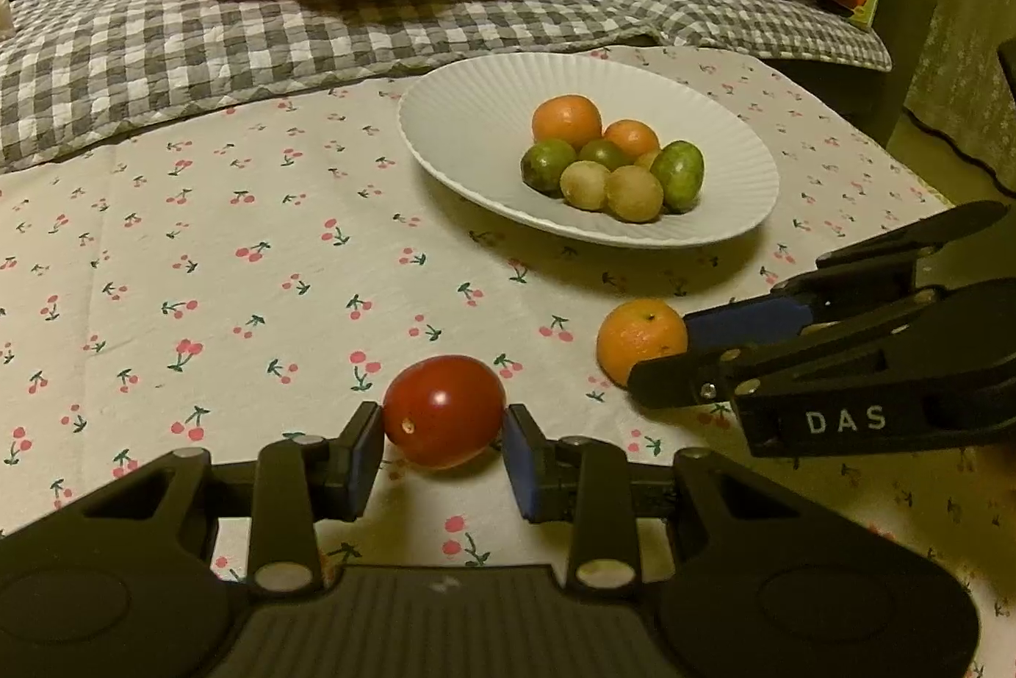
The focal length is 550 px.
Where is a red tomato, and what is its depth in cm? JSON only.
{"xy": [444, 404], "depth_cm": 14.5}
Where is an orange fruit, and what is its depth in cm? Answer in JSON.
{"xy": [644, 328], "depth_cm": 18.9}
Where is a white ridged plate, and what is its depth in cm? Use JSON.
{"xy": [465, 116], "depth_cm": 30.8}
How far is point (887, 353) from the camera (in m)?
0.092
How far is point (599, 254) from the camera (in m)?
0.257
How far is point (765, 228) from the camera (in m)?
0.280
